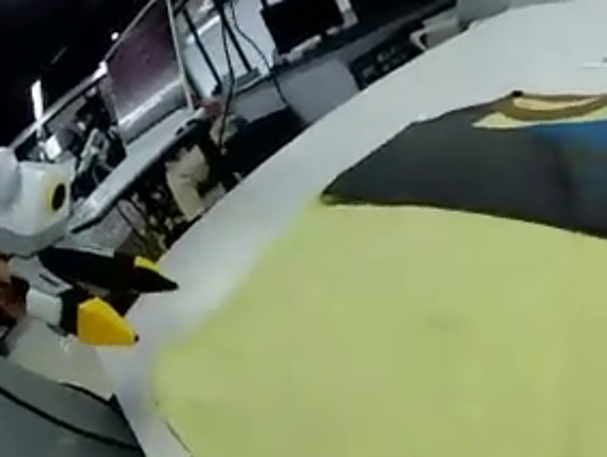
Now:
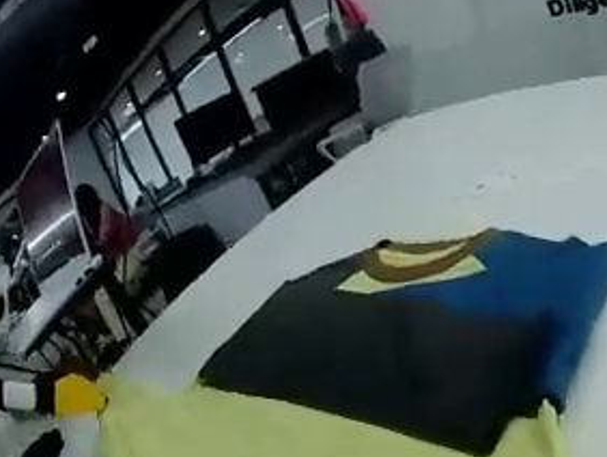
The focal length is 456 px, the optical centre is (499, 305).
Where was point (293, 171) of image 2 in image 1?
[384, 59]
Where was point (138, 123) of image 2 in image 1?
[216, 18]
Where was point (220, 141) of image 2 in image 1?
[306, 30]
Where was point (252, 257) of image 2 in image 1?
[374, 105]
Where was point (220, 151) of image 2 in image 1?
[306, 40]
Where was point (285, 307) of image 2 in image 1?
[418, 138]
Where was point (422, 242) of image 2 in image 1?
[556, 95]
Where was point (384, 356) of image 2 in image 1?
[532, 172]
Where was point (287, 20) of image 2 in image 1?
out of view
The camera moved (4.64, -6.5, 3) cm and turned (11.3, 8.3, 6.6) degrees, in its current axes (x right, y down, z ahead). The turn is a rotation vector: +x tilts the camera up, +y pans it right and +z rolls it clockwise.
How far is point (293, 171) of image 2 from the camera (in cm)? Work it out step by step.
Match in image 1: (384, 59)
Lens distortion: too large to triangulate
Estimated depth ≈ 213.0 cm
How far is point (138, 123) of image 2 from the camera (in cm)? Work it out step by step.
Match in image 1: (216, 18)
Lens distortion: too large to triangulate
Estimated depth ≈ 404.0 cm
